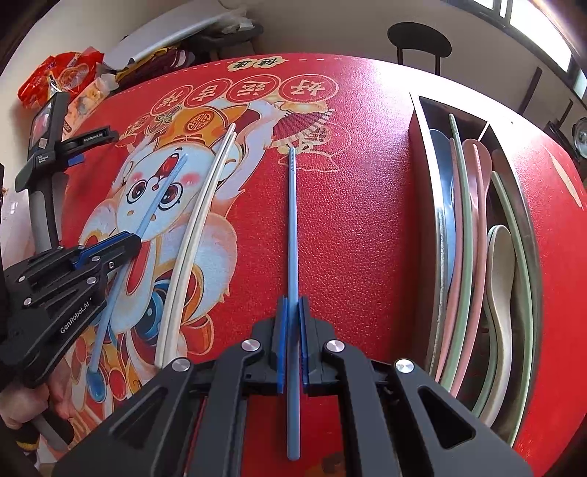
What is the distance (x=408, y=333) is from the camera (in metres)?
0.117

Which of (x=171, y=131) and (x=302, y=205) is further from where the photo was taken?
(x=171, y=131)

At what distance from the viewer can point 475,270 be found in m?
0.109

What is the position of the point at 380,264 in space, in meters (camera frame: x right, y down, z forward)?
(0.057, 0.013, 0.137)

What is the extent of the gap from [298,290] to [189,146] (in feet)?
0.613

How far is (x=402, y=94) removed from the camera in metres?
0.214

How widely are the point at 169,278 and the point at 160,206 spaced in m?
0.073

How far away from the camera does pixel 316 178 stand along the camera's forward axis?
0.170 metres

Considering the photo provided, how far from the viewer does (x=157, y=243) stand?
16.3cm

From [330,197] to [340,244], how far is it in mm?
38

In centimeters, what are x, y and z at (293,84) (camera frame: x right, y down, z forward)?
(0.2, -20.4, 23.6)

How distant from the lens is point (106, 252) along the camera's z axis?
0.411 ft

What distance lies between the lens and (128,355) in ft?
0.415

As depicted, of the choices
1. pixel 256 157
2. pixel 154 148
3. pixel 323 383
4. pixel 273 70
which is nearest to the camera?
pixel 323 383

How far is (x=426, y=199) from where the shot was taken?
0.412 ft

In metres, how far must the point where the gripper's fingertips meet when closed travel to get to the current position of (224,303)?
0.045

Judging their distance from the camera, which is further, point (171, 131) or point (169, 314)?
point (171, 131)

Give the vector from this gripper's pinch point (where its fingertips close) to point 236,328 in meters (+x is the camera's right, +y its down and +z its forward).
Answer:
(-0.036, 0.016, 0.002)

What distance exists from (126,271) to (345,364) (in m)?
0.184

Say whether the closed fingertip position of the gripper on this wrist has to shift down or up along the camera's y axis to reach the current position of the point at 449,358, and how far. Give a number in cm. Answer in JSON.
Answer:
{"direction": "down", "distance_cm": 3.0}

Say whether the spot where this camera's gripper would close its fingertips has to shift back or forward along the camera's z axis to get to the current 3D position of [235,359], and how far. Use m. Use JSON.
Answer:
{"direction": "back", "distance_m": 0.058}

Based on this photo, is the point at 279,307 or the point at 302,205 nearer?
the point at 279,307

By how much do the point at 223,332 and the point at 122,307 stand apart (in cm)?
9.8

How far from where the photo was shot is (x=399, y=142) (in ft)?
0.586

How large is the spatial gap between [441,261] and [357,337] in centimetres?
6.4

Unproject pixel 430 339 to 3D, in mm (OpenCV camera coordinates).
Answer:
(62, 43, 80)

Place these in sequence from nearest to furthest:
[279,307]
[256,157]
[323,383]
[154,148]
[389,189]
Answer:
[323,383]
[279,307]
[389,189]
[256,157]
[154,148]
